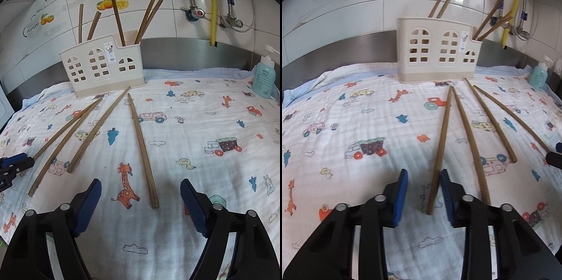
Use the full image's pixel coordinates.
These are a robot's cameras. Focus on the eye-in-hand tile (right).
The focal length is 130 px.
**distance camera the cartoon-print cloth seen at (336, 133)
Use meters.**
0.162 meters

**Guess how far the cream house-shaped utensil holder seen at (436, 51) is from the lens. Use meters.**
0.220 meters

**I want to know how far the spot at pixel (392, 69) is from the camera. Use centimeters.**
31.1 centimeters

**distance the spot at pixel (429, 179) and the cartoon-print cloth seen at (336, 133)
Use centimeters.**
14.3 centimeters

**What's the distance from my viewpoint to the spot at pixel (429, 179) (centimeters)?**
12.9 centimeters

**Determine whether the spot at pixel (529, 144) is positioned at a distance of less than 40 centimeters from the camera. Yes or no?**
Yes

